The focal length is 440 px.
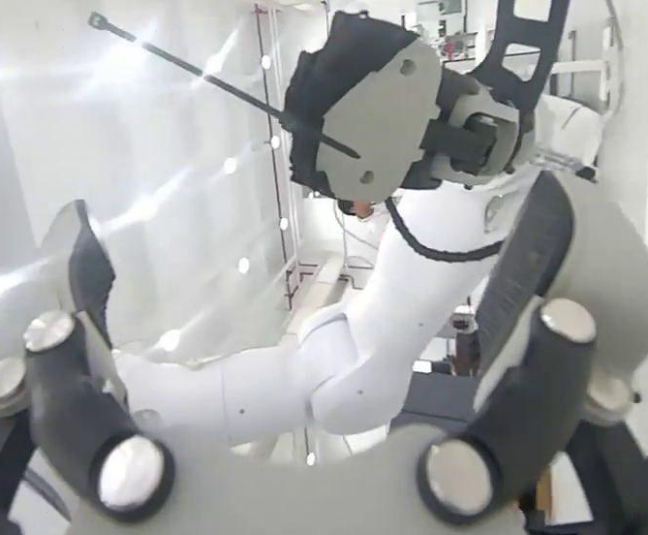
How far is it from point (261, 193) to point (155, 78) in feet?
9.08

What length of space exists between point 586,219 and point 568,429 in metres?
0.04

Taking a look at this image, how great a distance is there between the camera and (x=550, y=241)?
85mm

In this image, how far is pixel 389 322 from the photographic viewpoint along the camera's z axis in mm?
416

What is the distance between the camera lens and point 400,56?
5.19 inches

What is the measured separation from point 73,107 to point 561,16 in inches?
207.79

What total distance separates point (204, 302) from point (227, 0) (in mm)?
4790

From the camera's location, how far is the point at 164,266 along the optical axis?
574.6cm

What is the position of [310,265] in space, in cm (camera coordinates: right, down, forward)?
(-28.8, -15.6, 859.6)

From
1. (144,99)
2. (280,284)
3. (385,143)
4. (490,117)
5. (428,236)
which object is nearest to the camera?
(385,143)

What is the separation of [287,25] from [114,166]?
173.60 inches

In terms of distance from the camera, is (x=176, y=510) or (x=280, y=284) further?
(x=280, y=284)

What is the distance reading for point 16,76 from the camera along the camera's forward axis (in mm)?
3770

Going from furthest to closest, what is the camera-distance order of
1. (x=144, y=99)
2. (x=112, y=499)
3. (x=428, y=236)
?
(x=144, y=99) > (x=428, y=236) > (x=112, y=499)

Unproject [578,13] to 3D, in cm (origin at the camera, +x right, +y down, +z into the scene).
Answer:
(168.4, -167.7, 261.0)

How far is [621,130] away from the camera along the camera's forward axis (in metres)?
2.19

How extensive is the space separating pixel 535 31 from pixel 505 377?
0.663ft

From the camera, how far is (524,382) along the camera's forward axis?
7.5cm

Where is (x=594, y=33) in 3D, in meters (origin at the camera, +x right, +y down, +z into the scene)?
(1.599, -1.385, 2.370)

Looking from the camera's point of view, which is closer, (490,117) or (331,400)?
(490,117)

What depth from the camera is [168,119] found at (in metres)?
5.42

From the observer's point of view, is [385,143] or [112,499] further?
[385,143]

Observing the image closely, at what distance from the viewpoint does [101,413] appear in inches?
2.84
